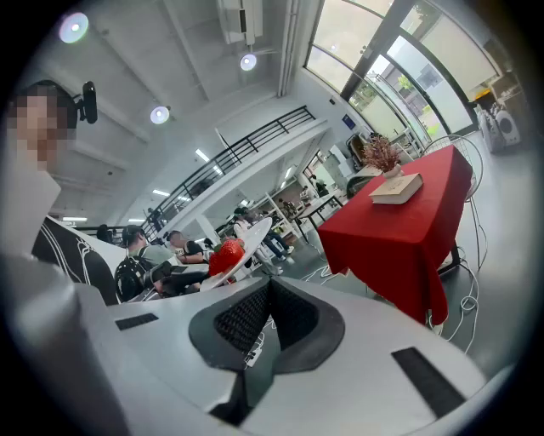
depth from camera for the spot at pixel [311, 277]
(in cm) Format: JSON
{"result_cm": 167.8}
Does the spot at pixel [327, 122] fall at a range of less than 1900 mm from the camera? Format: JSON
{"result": false}
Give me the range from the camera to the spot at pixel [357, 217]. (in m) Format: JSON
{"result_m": 0.579}
